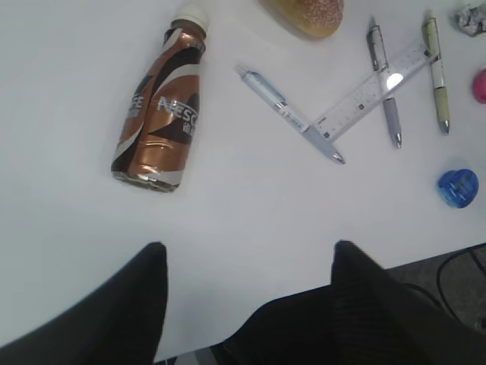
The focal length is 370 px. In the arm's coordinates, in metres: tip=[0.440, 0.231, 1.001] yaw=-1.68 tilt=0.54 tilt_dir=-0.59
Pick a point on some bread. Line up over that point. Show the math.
Bread: pixel (316, 17)
Where the gripper would land: (179, 229)
Offset right in the picture ≈ 0.122 m
Offset up in the picture ≈ 0.203 m
Picture right, in the arm's axes = (cos(yaw), sin(yaw)) = (cos(-1.68), sin(-1.68)) = (-0.109, -0.994)
Picture up, in the arm's axes = (-sin(yaw), cos(yaw)) = (0.994, -0.109)
Move = offset right · picture right + offset up · picture up = 0.122 · (-0.109, -0.994) + 0.203 · (0.994, -0.109) = (0.188, -0.143) m
Target = tip + move = (0.440, 0.231) + (0.188, -0.143) = (0.628, 0.088) m
Distance to move = √(0.188² + (-0.143)²) = 0.236 m
Lined up to begin with (within 0.02 m)? 0.236 ≥ 0.02, so no
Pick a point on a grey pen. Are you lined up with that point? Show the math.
Grey pen: pixel (257, 83)
Where the gripper would land: (179, 229)
Offset right in the picture ≈ 0.073 m
Offset up in the picture ≈ 0.145 m
Picture right, in the arm's axes = (cos(yaw), sin(yaw)) = (cos(-1.68), sin(-1.68)) = (-0.109, -0.994)
Picture up, in the arm's axes = (-sin(yaw), cos(yaw)) = (0.994, -0.109)
Move = offset right · picture right + offset up · picture up = 0.073 · (-0.109, -0.994) + 0.145 · (0.994, -0.109) = (0.136, -0.088) m
Target = tip + move = (0.440, 0.231) + (0.136, -0.088) = (0.576, 0.143) m
Distance to move = √(0.136² + (-0.088)²) = 0.162 m
Lined up (within 0.02 m)? 0.162 ≥ 0.02, so no
